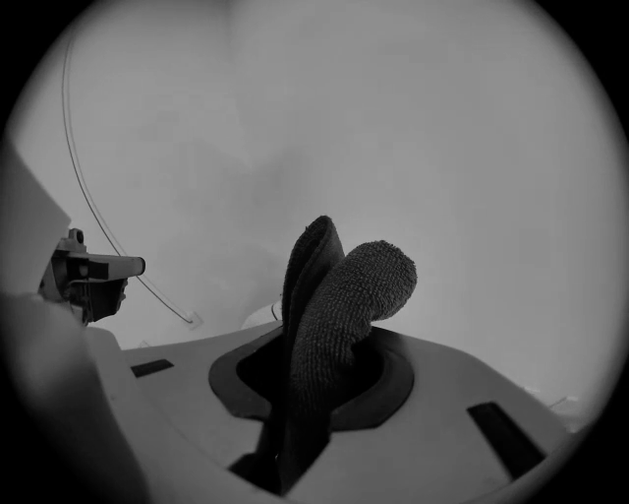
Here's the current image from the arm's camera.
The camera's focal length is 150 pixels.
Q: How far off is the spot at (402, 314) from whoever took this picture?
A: Estimated at 40.4 centimetres.
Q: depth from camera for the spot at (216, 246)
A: Estimated at 66.7 centimetres.
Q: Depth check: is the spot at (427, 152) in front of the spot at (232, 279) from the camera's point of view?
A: Yes.
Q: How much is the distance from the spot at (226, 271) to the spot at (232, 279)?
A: Roughly 6.4 centimetres in a straight line.
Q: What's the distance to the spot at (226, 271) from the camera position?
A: 72.4 centimetres from the camera.
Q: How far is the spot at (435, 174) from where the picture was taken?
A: The camera is 24.8 centimetres from the spot at (435, 174).
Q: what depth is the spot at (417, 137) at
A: That's 24.4 centimetres.
